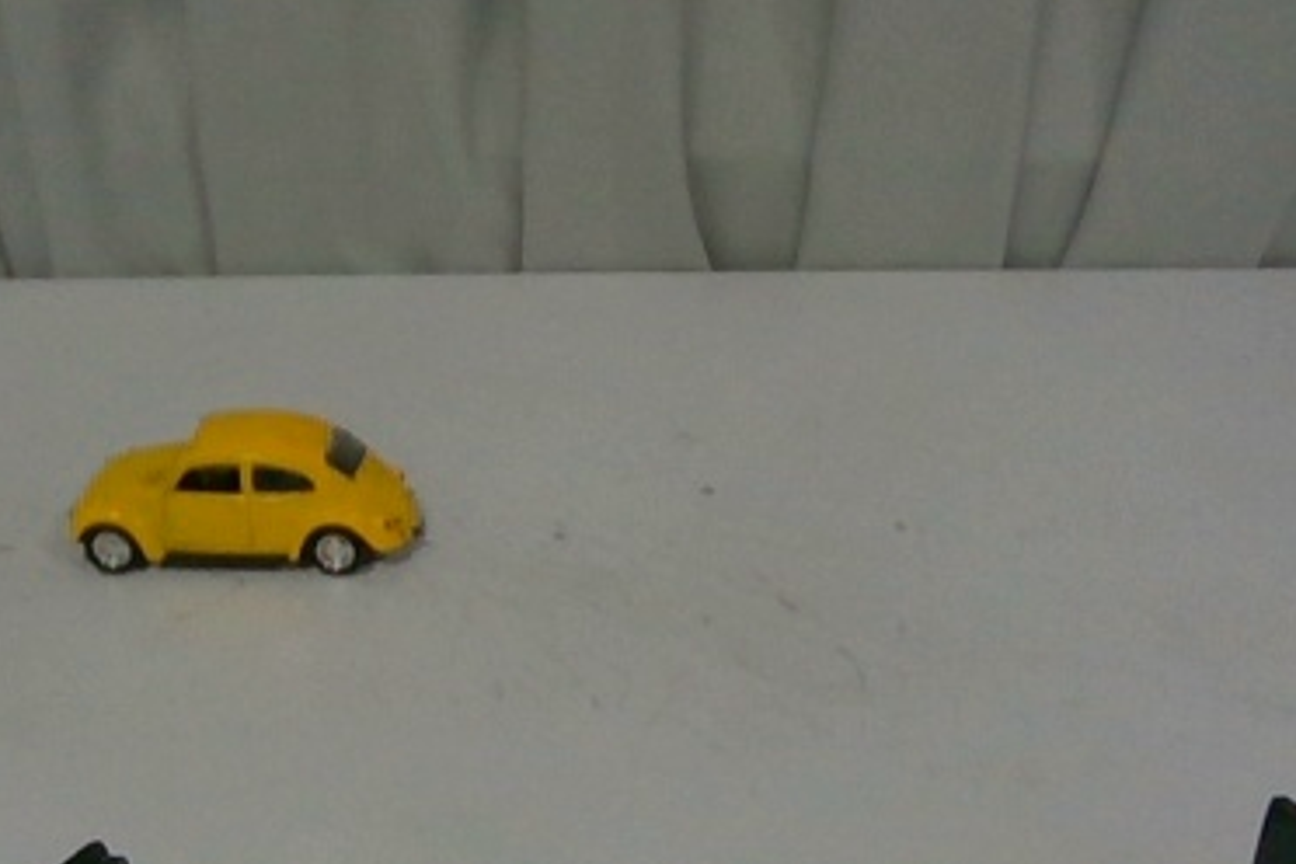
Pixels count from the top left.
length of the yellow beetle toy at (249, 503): 0.110 meters
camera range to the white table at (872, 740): 0.445 meters
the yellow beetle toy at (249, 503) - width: 0.050 meters
